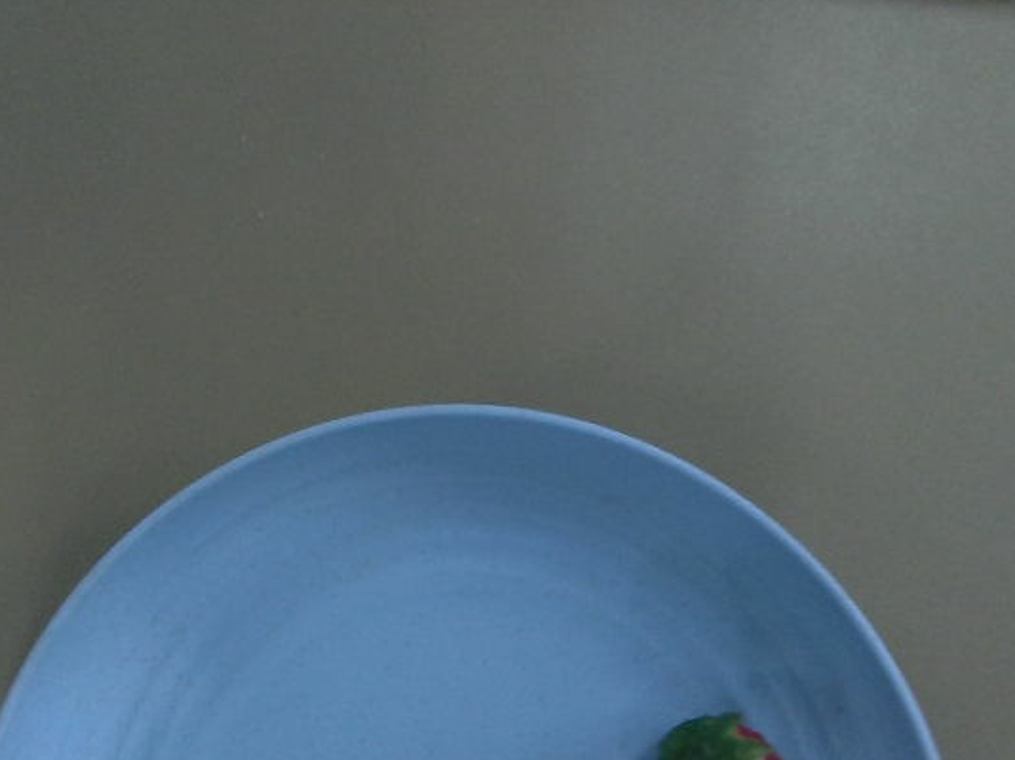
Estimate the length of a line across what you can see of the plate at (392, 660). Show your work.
Real size ≈ 19.6 cm
Edges: (33, 651), (884, 651)
Size in the image = 884 - 33 = 851 px
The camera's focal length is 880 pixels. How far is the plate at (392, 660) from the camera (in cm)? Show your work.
Distance = focal length · real size / size in the image = 880 · 19.6 / 851 = 20.3 cm
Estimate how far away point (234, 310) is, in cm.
24.1
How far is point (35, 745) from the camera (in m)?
0.205
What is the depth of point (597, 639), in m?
0.222
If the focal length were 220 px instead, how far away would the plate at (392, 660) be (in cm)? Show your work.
Distance = focal length · real size / size in the image = 220 · 19.6 / 851 = 5.1 cm
